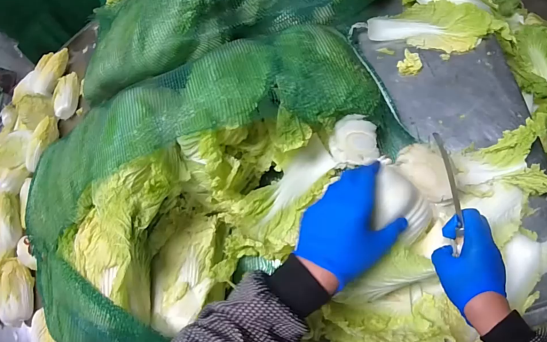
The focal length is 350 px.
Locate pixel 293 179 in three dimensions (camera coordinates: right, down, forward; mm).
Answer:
(33, 14, 557)

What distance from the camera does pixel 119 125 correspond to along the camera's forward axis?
1.669ft

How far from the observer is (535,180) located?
0.40 m

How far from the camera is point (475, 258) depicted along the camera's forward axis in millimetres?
310

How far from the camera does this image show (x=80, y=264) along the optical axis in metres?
0.50

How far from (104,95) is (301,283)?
650 mm

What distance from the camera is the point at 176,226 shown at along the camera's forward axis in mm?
572

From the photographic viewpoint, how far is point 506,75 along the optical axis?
0.49 m

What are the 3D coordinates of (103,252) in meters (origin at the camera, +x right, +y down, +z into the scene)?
(-0.269, 0.109, 0.486)

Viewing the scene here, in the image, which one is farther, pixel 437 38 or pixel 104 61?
pixel 104 61

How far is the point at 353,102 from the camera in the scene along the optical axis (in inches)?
19.19

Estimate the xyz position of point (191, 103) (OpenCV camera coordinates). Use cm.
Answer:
(-12.2, -9.8, 49.6)

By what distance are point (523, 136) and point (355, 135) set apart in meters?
0.25

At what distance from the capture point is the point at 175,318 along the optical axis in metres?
0.50

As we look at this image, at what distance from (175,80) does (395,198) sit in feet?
1.24

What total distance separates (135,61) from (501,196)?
681 mm

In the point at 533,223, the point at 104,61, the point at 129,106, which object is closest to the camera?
the point at 533,223

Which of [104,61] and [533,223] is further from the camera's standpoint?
[104,61]

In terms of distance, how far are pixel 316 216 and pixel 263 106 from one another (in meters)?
0.26

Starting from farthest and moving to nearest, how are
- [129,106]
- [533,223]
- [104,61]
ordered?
[104,61] > [129,106] > [533,223]

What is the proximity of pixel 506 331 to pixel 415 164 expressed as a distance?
0.824ft

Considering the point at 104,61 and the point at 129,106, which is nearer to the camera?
the point at 129,106

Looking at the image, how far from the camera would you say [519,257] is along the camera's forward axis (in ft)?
1.26
